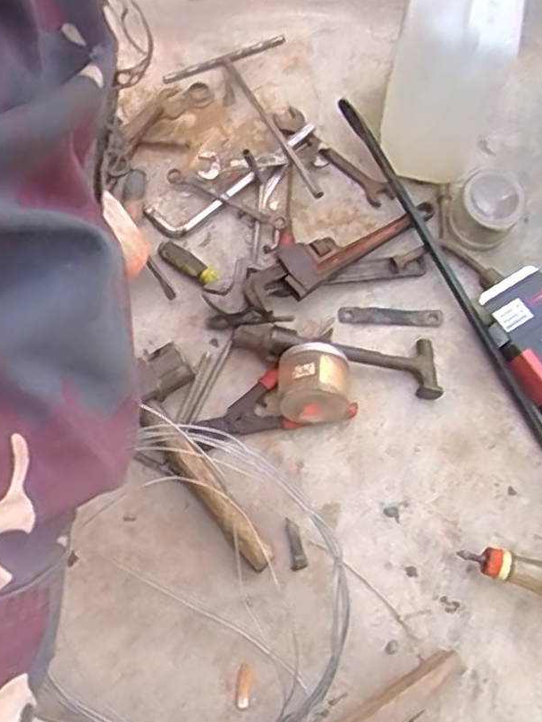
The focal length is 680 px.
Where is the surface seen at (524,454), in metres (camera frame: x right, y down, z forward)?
(0.304, 0.112, 0.816)

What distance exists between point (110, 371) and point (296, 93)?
87.3cm

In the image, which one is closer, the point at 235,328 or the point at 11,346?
the point at 11,346

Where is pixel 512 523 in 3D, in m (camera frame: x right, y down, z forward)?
(0.283, 0.191, 0.795)

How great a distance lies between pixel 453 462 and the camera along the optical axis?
818mm

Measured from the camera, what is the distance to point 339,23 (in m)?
0.981

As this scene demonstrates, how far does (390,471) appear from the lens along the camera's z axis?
0.817m

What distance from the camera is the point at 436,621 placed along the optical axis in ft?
2.504

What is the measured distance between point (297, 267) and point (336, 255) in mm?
54

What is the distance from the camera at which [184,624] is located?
76.5 cm

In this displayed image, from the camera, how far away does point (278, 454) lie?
818mm

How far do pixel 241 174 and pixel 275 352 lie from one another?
0.838 feet

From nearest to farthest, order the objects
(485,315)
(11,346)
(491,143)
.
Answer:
(11,346) → (485,315) → (491,143)

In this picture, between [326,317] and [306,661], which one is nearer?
[306,661]

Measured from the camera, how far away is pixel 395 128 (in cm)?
91.0

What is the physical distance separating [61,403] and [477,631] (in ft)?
2.295

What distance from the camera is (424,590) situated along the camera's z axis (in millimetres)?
773

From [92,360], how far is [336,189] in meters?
0.782

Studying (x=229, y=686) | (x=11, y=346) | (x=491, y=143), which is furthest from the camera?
(x=491, y=143)

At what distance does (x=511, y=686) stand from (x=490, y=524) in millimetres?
175

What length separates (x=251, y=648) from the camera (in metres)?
0.751

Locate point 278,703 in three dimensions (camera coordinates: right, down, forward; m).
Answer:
(0.008, 0.372, 0.730)

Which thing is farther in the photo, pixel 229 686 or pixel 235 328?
pixel 235 328
